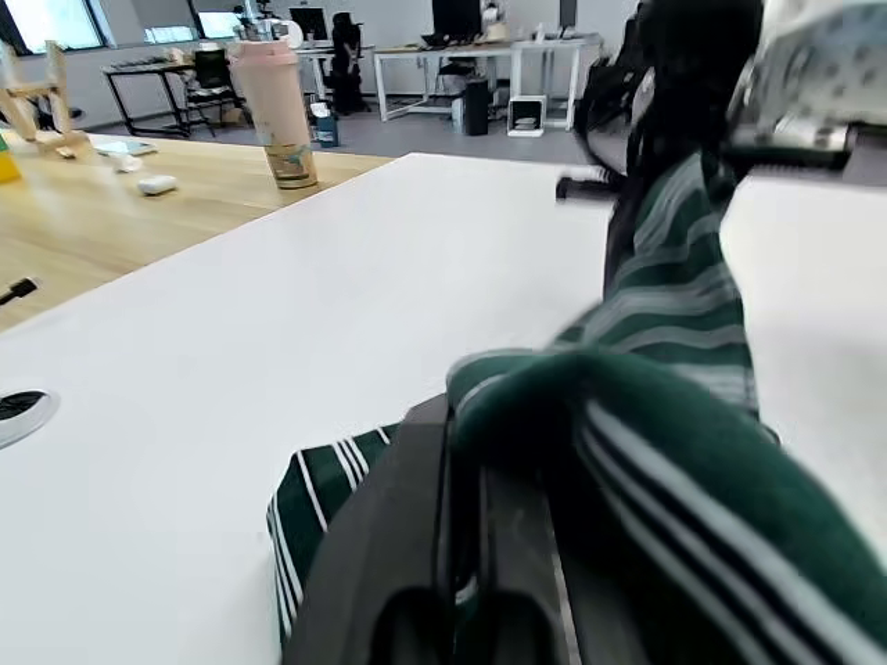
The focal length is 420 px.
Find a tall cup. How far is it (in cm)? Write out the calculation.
Pixel: (273, 96)
Endpoints: (253, 118), (305, 109)
Apparent span = √((305 - 253)² + (118 - 109)²) = 53 px
True span ≈ 7.1 cm
Depth = focal length × true span / apparent span = 420 × 7.1 / 53 = 56.3 cm
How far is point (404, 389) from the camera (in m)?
0.271
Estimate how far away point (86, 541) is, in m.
0.192
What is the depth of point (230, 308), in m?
0.349
